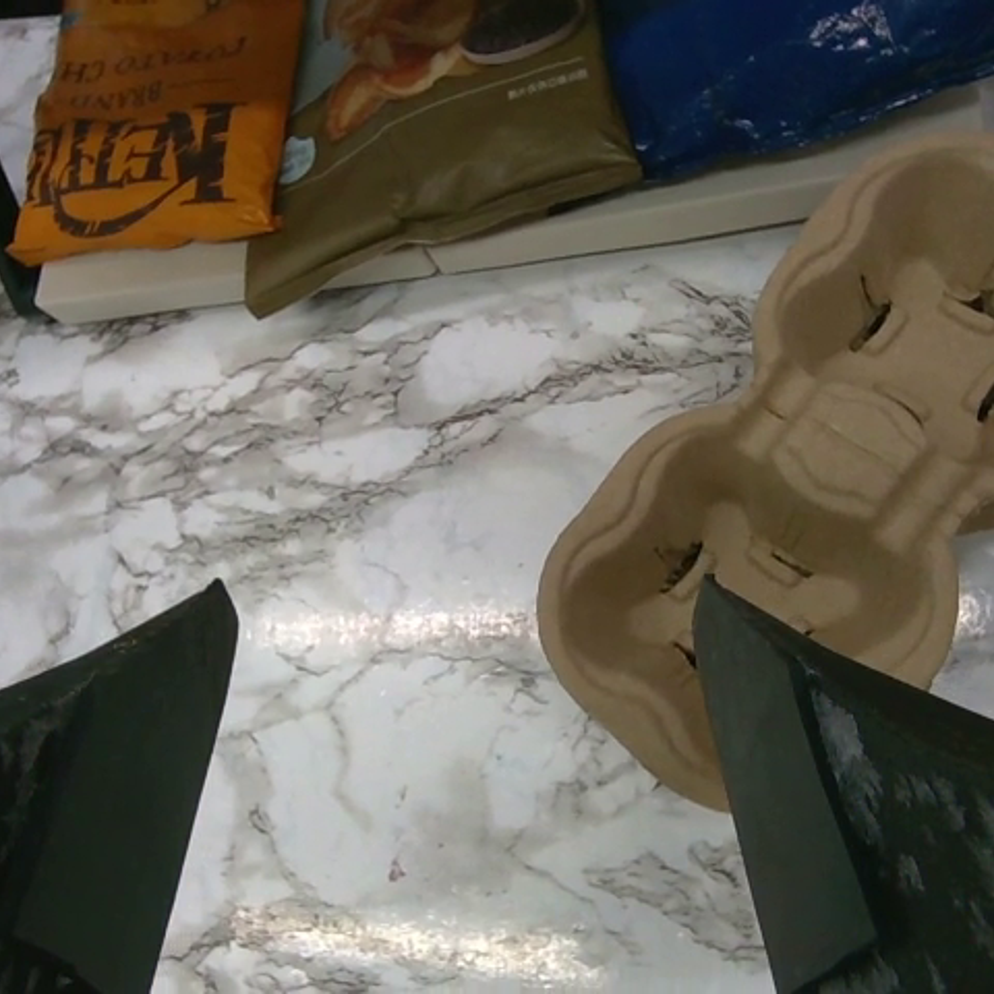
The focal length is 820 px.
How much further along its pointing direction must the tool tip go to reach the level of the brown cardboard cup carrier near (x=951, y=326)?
About 13.8 centimeters, forward only.
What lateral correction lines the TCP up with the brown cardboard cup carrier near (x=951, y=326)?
Roughly 16.1 centimeters to the right for the brown cardboard cup carrier near (x=951, y=326).
